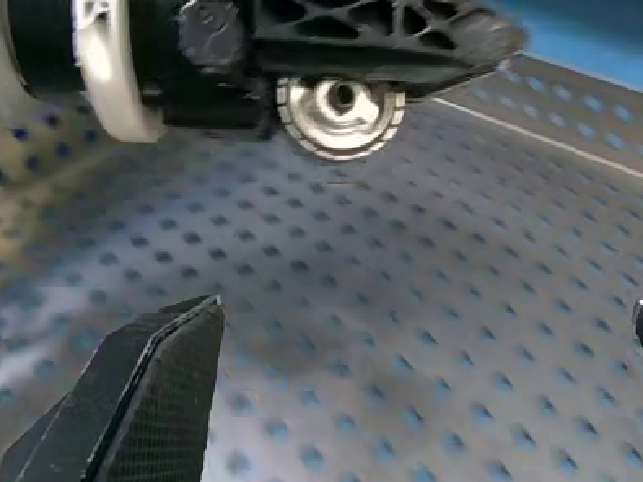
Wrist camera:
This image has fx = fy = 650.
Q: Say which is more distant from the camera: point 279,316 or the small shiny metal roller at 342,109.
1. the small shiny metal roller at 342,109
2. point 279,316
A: 2
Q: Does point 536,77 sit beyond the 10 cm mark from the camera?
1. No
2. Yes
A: 2
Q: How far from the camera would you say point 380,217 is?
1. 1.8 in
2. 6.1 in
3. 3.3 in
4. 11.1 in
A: 4
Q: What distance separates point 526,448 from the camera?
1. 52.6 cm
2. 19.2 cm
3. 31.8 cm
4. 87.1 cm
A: 2
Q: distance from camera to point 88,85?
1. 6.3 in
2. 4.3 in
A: 1
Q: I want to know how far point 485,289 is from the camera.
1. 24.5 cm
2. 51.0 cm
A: 1
